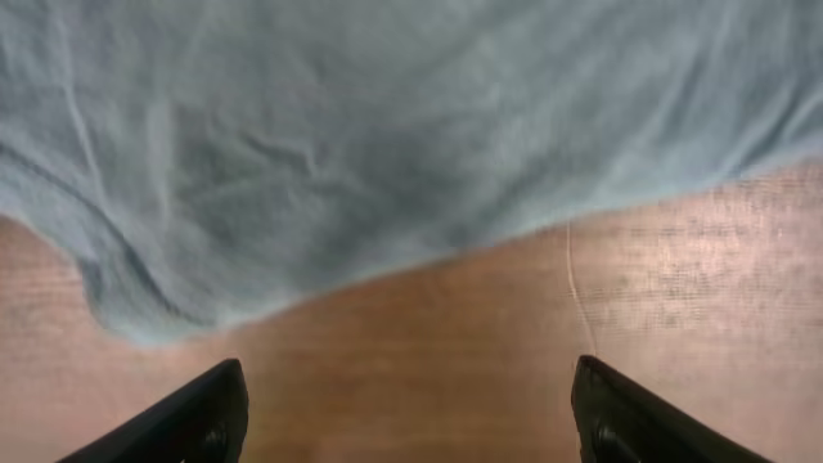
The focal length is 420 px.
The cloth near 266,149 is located 0.067 m from the end effector's fingertips.
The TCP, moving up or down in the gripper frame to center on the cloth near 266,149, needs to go 0.044 m up.
